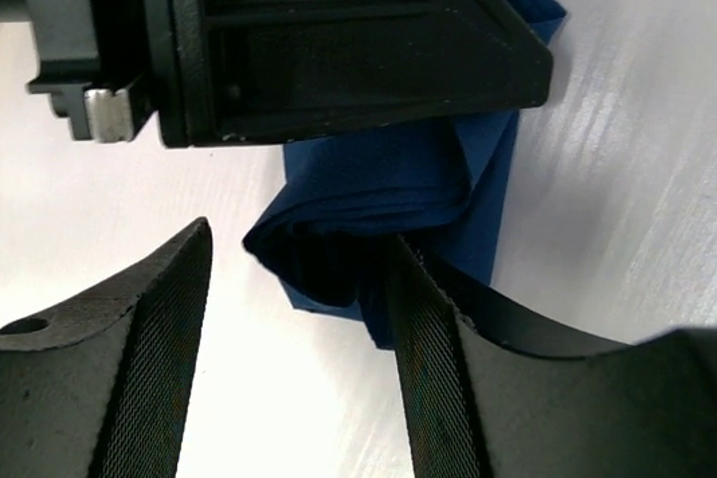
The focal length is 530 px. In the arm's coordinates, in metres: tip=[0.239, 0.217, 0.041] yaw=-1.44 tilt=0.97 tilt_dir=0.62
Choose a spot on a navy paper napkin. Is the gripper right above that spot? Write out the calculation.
Navy paper napkin: pixel (427, 180)
Where the gripper would land: (295, 236)
Gap right in the picture ≈ 0.037 m
Gap up in the picture ≈ 0.017 m
Picture right, in the arm's axes = (cos(yaw), sin(yaw)) = (cos(-1.44), sin(-1.44)) = (0.130, -0.991)
Picture up, in the arm's axes = (-sin(yaw), cos(yaw)) = (0.991, 0.130)
Move = gap right × picture right + gap up × picture up = 0.037 × (0.130, -0.991) + 0.017 × (0.991, 0.130) = (0.022, -0.034) m
New position = tip + move = (0.239, 0.217) + (0.022, -0.034) = (0.261, 0.183) m
Distance to move = √(0.022² + (-0.034)²) = 0.040 m
Lined up (within 0.02 m)? 0.040 ≥ 0.02, so no
